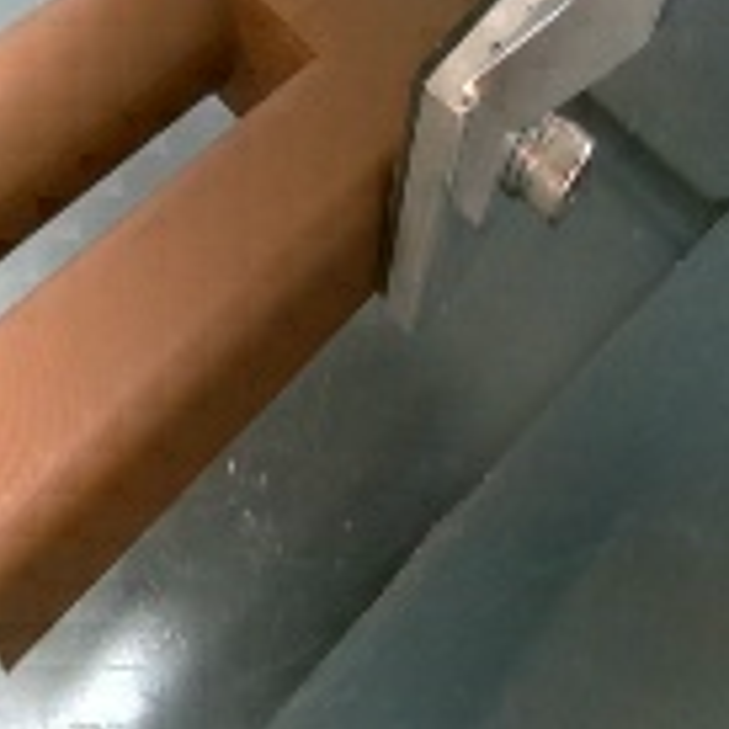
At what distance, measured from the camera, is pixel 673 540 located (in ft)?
0.510

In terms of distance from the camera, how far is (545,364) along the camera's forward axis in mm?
217

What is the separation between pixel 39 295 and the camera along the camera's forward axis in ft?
0.358

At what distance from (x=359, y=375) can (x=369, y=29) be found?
0.271 ft

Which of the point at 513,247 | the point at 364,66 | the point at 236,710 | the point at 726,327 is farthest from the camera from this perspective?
the point at 513,247

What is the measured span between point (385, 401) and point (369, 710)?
0.066 metres

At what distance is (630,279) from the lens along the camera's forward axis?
0.758 feet

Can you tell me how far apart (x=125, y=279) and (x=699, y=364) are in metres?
0.128

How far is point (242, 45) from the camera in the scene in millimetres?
148

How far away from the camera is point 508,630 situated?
15.5 cm

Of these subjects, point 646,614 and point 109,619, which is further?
point 109,619

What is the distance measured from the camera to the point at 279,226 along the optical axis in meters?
0.120

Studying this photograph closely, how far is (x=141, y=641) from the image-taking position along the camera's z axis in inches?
6.92

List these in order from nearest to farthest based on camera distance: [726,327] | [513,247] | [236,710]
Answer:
[236,710]
[726,327]
[513,247]

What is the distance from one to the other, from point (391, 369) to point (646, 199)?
3.39 inches

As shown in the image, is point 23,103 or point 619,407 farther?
point 619,407

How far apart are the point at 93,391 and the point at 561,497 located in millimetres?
103

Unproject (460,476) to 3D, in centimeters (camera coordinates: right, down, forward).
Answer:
(2.2, 1.9, 20.2)

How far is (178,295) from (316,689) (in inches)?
2.98

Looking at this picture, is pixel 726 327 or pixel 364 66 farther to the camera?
pixel 726 327

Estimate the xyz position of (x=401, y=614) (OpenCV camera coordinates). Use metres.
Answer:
(0.007, 0.036, 0.168)

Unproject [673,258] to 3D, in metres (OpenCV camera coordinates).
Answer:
(0.081, -0.022, 0.236)

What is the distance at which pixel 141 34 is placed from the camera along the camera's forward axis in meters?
0.135
